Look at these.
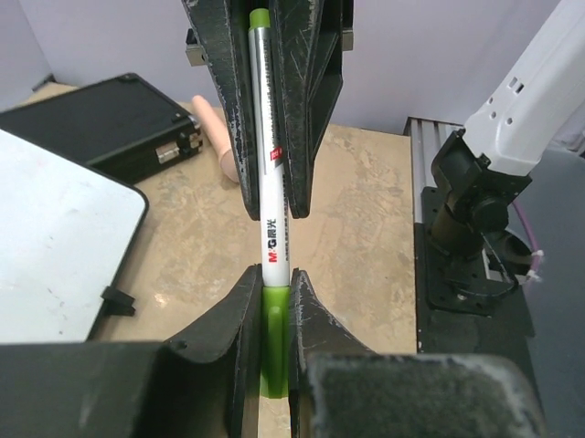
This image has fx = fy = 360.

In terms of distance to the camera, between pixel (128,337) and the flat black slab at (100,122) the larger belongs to the flat black slab at (100,122).
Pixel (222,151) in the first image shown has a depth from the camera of 50.8 cm.
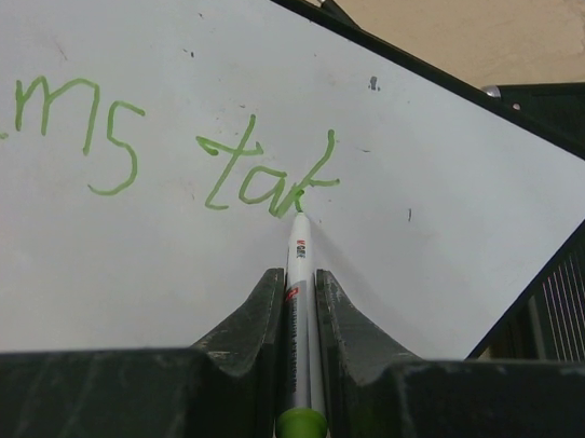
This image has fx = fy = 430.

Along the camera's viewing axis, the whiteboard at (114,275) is 22.0 cm out.
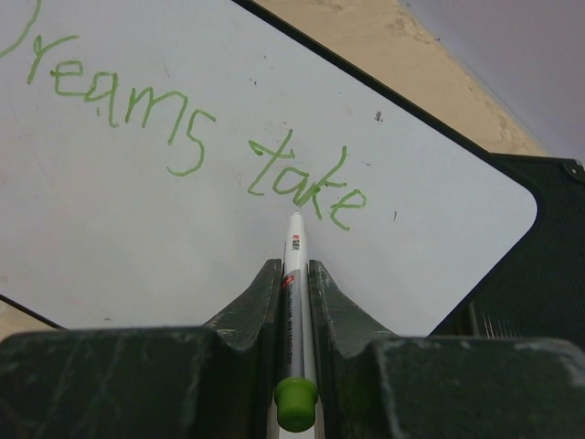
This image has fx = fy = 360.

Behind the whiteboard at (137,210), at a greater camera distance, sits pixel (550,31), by 19.6 cm.
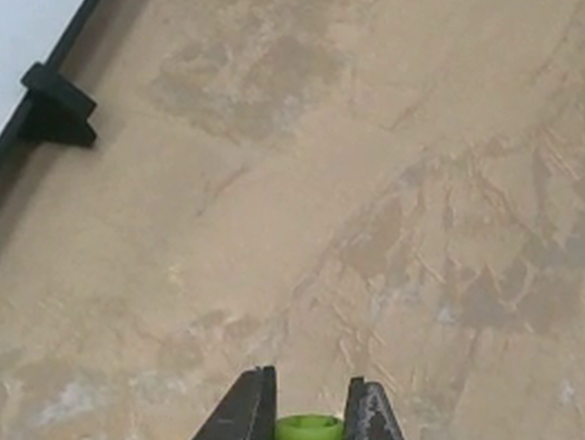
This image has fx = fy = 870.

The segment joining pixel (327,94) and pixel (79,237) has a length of 13.0 cm.
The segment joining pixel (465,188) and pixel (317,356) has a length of 10.2 cm.
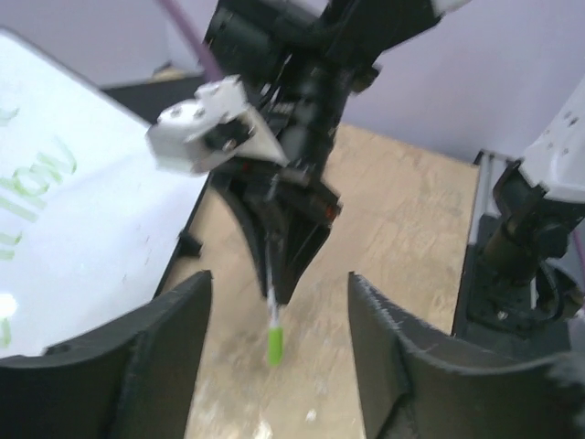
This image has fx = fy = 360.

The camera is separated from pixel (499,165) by 65.5 cm.
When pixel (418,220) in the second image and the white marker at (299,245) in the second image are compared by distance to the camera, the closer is the white marker at (299,245) in the second image.
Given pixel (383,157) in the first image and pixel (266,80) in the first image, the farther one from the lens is pixel (383,157) in the first image.
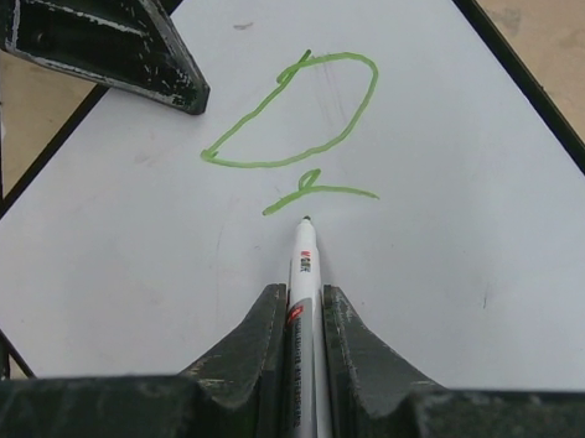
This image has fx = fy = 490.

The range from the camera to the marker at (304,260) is 15.5 cm.
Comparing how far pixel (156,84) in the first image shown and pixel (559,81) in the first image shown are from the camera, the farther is pixel (156,84) in the first image shown.
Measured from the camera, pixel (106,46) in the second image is 17.9 cm away.
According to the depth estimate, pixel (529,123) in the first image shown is 29.8 cm from the camera.
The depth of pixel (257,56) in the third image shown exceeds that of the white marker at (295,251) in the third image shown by 7.9 cm.
